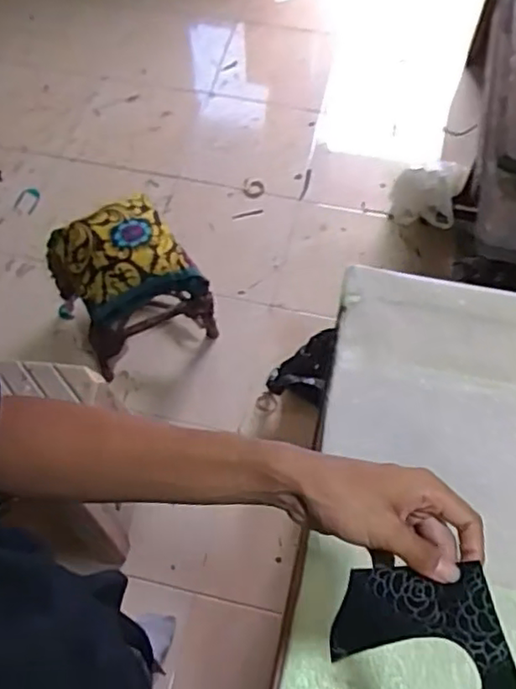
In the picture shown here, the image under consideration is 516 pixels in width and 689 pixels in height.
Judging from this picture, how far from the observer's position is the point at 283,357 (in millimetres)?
1785

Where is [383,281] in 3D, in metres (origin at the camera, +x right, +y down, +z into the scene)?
(0.187, -0.092, 0.970)

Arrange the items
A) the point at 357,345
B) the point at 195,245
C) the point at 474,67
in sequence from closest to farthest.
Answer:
1. the point at 357,345
2. the point at 195,245
3. the point at 474,67

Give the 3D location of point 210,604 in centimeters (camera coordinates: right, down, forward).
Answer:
(-11.0, 59.8, 144.9)

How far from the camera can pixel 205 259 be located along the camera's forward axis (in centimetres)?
187.7

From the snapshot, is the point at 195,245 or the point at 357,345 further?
the point at 195,245

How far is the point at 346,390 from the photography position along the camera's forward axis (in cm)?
88.7

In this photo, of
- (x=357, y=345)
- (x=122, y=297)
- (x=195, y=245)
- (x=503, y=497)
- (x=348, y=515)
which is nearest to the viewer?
(x=348, y=515)

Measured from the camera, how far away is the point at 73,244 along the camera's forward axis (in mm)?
1484

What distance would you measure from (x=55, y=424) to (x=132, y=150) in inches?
70.76

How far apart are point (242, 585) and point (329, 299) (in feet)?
2.72

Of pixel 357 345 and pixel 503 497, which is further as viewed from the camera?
pixel 357 345

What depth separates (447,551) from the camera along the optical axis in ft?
1.43

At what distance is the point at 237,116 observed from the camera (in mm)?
2238

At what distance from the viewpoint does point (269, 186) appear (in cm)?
208.6

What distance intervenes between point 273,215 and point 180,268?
2.112ft

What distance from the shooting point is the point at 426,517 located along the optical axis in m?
0.44

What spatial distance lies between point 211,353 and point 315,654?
1134 millimetres

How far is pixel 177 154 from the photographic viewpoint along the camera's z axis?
6.921 ft

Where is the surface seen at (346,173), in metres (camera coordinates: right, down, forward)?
(0.296, -0.568, 2.195)

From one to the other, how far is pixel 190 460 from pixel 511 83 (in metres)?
1.10

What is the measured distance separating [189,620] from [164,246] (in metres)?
0.85
